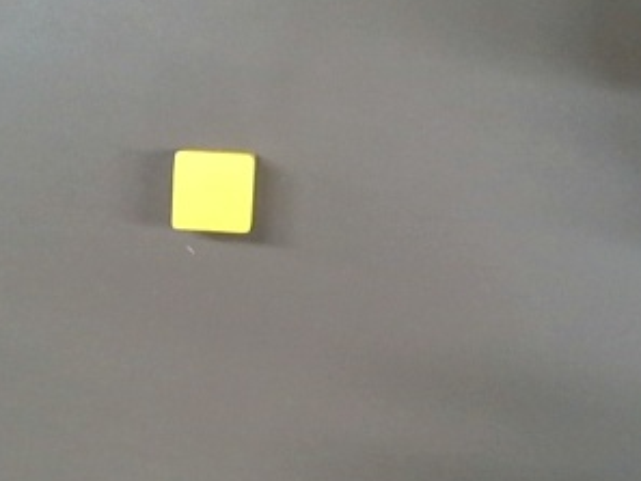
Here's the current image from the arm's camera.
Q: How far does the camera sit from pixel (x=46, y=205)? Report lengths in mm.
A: 555 mm
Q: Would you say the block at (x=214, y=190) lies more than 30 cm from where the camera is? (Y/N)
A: Y
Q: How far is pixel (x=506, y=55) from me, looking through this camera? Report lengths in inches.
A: 21.9 in
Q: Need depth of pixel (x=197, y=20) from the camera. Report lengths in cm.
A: 54.3 cm
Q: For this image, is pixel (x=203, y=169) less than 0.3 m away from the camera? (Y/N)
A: N
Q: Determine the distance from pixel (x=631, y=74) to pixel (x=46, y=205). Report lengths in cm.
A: 40.0 cm
